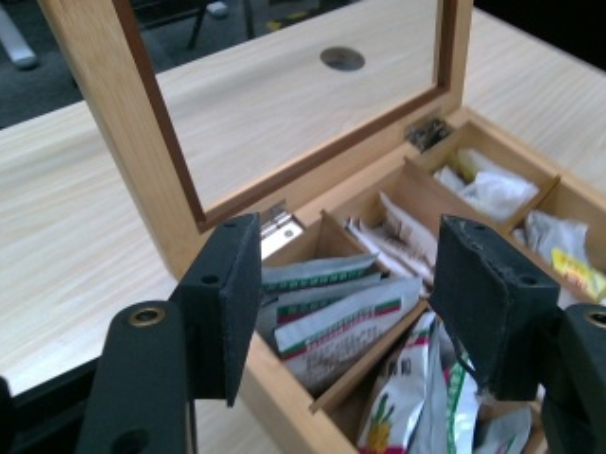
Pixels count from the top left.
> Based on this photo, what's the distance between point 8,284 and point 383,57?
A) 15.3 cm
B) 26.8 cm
B
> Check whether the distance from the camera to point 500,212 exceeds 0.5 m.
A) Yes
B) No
B
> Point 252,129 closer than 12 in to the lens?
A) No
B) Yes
B
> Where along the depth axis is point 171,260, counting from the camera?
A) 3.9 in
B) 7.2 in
B
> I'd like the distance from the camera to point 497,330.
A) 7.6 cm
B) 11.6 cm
A
